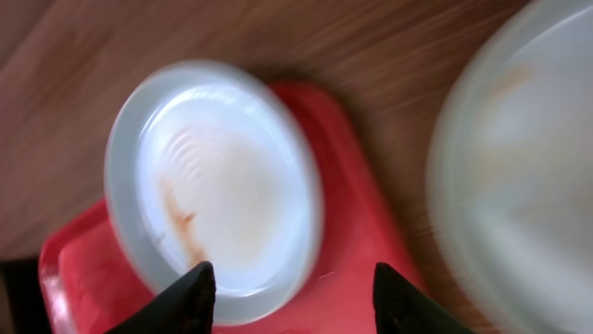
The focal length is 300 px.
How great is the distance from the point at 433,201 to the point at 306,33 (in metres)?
0.135

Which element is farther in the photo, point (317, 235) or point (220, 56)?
point (220, 56)

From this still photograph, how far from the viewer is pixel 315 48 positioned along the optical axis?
0.201 metres

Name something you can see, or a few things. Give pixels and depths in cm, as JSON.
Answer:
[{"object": "red tray", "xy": [357, 277], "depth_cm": 19.1}]

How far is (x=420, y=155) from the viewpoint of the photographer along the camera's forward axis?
174mm

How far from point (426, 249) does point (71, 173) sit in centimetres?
37.2

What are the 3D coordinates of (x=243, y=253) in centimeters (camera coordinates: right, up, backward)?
(-3.8, -6.6, -22.6)

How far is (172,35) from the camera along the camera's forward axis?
26.0cm

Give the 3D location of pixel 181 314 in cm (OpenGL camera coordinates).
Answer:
(-2.6, -3.4, -6.8)

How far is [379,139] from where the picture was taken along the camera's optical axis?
0.605 ft

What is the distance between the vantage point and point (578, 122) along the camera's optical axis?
140mm

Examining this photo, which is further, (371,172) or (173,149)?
(173,149)

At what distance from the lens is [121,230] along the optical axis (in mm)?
259

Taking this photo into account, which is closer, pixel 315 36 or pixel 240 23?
pixel 315 36

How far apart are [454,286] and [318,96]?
0.457 ft

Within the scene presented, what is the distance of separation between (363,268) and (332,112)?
0.101 metres

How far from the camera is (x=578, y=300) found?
143mm

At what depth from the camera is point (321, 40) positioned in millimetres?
199
